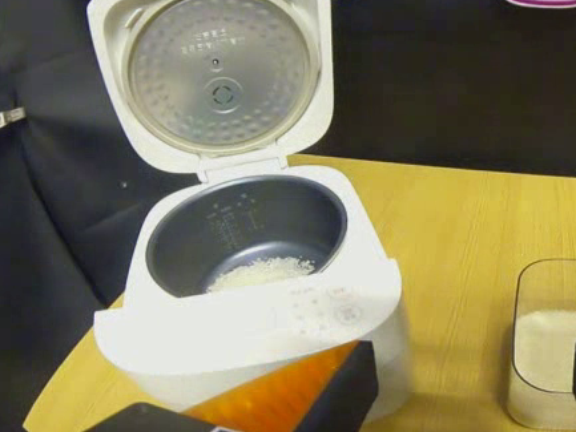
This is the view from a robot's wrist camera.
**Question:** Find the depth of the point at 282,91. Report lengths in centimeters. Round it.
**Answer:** 44 cm.

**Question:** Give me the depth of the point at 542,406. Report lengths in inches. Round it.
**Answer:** 10 in.

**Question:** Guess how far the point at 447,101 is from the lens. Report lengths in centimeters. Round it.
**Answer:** 55 cm.

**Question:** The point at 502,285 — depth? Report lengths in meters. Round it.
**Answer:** 0.46 m.

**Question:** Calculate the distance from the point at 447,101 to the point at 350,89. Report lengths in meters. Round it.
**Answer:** 0.15 m.

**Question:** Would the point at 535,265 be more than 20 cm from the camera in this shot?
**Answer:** Yes.

